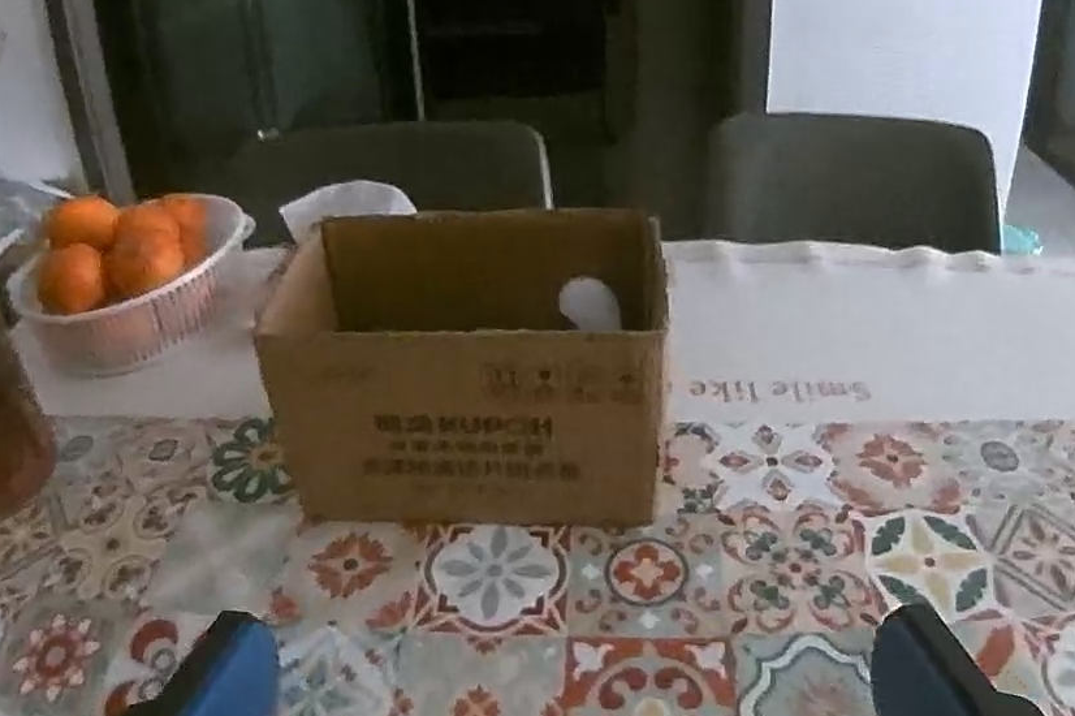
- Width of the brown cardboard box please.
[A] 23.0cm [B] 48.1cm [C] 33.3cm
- A
